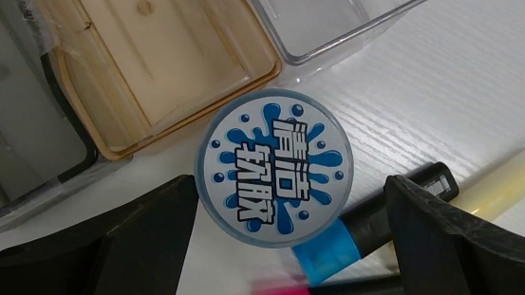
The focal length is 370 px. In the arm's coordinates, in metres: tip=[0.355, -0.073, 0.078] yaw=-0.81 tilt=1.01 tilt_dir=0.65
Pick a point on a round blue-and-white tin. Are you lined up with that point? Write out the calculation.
Round blue-and-white tin: at (275, 169)
Where the gripper would land if lowered vertically: (290, 182)
Gap right in the image ≈ -0.006 m
Gap up in the image ≈ 0.006 m
Image right, in the arm's axes = (cos(yaw), sin(yaw)) = (cos(-0.81), sin(-0.81)) = (0.689, -0.724)
Image up, in the arm's axes = (-sin(yaw), cos(yaw)) = (0.724, 0.689)
Move = gap right · image right + gap up · image up = -0.006 · (0.689, -0.724) + 0.006 · (0.724, 0.689) = (0.000, 0.008) m
Target = tip + move = (0.355, -0.073) + (0.000, 0.008) = (0.355, -0.065) m
Length of the move = √(0.000² + 0.008²) = 0.008 m
Lined up (within 0.02 m)? 0.008 < 0.02, so yes
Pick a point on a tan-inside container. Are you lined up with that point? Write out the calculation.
Tan-inside container: at (161, 37)
Where the gripper would land if lowered vertically: (290, 182)
Gap right in the image ≈ -0.065 m
Gap up in the image ≈ 0.083 m
Image right, in the arm's axes = (cos(yaw), sin(yaw)) = (cos(-0.81), sin(-0.81)) = (0.689, -0.724)
Image up, in the arm's axes = (-sin(yaw), cos(yaw)) = (0.724, 0.689)
Move = gap right · image right + gap up · image up = -0.065 · (0.689, -0.724) + 0.083 · (0.724, 0.689) = (0.015, 0.104) m
Target = tip + move = (0.355, -0.073) + (0.015, 0.104) = (0.370, 0.031) m
Length of the move = √(0.015² + 0.104²) = 0.105 m
Lined up (within 0.02 m)? 0.105 ≥ 0.02, so no
